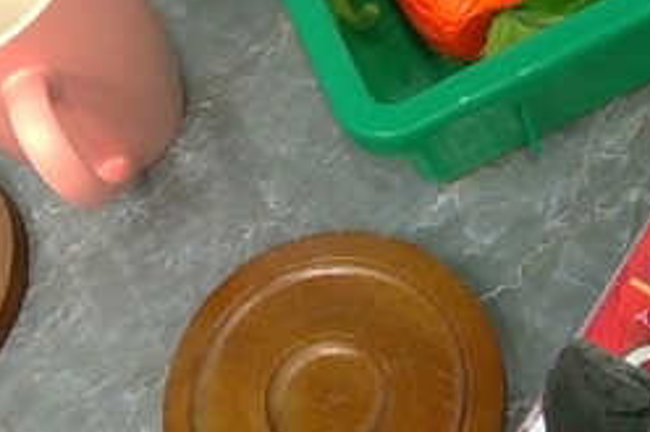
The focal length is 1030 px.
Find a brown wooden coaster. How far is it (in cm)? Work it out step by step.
Position in the image: (336, 394)
Endpoints: (166, 404), (504, 404)
Apparent size = 504 − 166 = 338 px
Real size ≈ 10.8 cm
Distance from the camera = focal length × real size ÷ apparent size = 1030 × 10.8 ÷ 338 = 32.9 cm
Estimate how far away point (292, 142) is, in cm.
37.4
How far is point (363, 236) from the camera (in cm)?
33.4
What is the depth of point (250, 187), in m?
0.37
